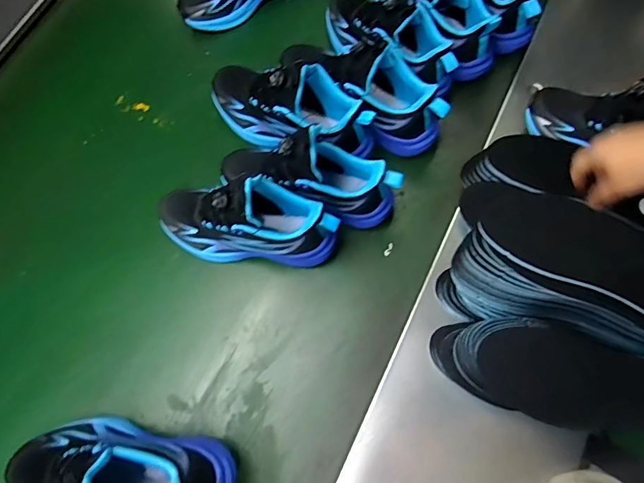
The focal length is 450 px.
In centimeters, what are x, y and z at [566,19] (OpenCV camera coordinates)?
(73.3, -66.4, 128.8)

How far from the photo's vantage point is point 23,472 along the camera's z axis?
510 millimetres

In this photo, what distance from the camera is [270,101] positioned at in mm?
600

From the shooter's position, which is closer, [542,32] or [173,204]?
[173,204]

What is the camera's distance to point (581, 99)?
557 millimetres

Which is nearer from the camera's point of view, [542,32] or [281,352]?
[281,352]

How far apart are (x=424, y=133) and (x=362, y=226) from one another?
0.15 meters

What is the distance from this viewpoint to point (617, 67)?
1236 mm

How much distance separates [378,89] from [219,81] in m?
0.23

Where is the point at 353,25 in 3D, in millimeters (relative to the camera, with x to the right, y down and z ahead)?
(47, -321, 665)

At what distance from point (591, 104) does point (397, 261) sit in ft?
1.04

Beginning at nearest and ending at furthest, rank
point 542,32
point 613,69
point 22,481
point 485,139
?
point 22,481 < point 485,139 < point 613,69 < point 542,32

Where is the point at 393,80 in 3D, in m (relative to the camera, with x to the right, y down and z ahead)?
(0.101, -0.228, 0.629)

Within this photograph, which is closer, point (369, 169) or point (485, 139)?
point (369, 169)

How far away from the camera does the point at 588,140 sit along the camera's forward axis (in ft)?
1.78

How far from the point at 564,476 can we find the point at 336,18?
2.245ft

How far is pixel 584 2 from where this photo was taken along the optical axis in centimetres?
122.5

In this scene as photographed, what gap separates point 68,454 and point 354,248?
401 millimetres

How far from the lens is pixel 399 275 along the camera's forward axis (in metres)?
0.59

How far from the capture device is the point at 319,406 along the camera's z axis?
541mm

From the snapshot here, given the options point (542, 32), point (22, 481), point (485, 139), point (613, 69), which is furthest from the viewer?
point (542, 32)

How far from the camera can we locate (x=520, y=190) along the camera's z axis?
21.30 inches

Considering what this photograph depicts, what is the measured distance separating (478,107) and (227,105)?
388 millimetres
